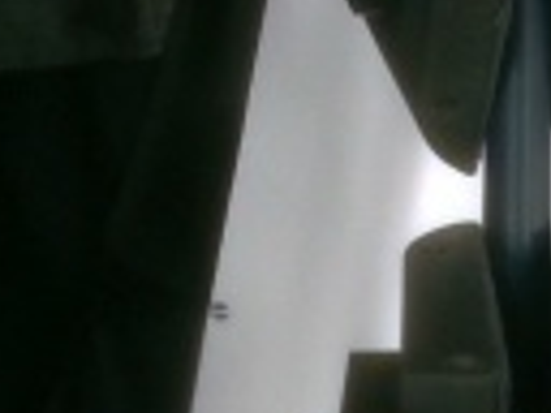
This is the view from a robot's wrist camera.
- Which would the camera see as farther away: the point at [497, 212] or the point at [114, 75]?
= point at [114, 75]
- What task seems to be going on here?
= The task isn't clear, as the gripper doesn't appear to be holding anything and the view is dark and blurry.
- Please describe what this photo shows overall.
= The view is dim and blurry, with a pale, smooth surface running down the middle and a large dark area on the left. On the right are two dark, blunt shapes, one pointing down and one pointing up, that look like gripper fingers. A bright white glow shows in the gap between them.
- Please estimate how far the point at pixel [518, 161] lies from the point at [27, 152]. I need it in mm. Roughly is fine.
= 176
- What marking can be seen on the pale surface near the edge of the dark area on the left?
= A small, dark, blurry mark
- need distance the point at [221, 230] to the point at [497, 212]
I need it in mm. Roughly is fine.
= 83
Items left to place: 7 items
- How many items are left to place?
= 7 items
